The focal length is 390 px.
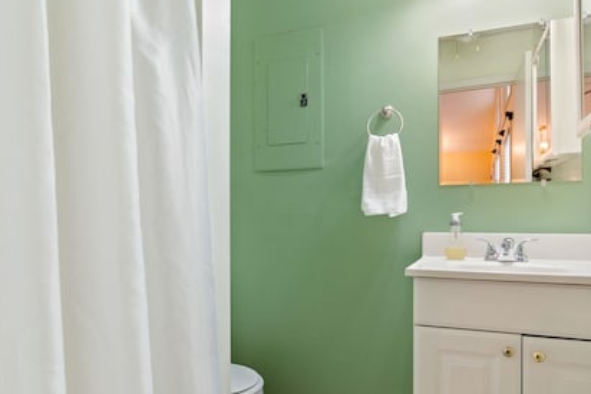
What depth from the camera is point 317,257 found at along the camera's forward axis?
71.7 inches

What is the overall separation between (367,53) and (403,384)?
1460 millimetres

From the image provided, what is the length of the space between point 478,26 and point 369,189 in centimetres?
80

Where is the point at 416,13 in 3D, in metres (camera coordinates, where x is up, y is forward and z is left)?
(0.78, 1.71, -0.53)

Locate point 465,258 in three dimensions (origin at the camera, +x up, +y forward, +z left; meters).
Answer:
(-0.25, 1.49, -0.67)

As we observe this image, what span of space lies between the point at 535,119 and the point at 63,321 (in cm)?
166

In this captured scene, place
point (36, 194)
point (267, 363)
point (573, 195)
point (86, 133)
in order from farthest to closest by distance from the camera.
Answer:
point (267, 363) > point (573, 195) > point (86, 133) > point (36, 194)

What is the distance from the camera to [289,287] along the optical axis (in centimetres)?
187

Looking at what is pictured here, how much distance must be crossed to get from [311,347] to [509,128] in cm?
129

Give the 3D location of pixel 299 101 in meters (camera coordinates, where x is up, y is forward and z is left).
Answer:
(0.45, 1.90, -0.02)

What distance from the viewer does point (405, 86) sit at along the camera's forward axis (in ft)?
5.60

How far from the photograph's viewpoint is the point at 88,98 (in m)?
0.49

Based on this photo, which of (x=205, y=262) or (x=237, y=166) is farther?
(x=237, y=166)

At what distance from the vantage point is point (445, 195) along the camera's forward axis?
5.27 ft

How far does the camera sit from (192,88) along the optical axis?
2.10 feet

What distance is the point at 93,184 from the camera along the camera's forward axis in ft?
1.57

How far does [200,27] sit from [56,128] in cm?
32

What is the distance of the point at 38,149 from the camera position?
414 mm

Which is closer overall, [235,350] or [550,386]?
[550,386]

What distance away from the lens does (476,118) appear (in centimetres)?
160

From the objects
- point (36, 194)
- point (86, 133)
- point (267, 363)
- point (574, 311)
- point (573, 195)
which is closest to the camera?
point (36, 194)

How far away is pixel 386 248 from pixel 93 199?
138cm
